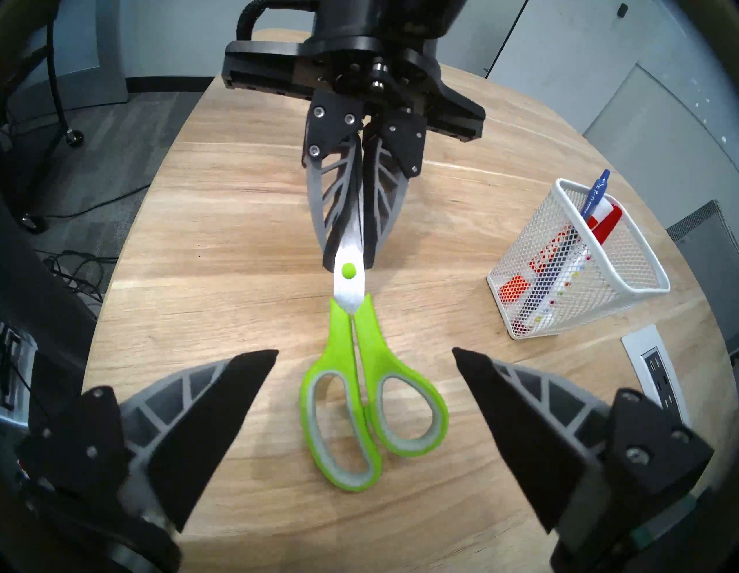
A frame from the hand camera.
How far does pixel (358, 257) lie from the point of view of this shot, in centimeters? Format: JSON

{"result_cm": 15.8}

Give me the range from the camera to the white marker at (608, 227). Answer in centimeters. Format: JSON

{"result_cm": 20.8}

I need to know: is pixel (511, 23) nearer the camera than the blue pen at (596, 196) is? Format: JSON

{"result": false}

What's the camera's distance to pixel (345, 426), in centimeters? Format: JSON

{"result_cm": 16.9}

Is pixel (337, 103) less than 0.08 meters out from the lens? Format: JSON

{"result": false}

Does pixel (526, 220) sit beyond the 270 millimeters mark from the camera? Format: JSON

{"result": true}

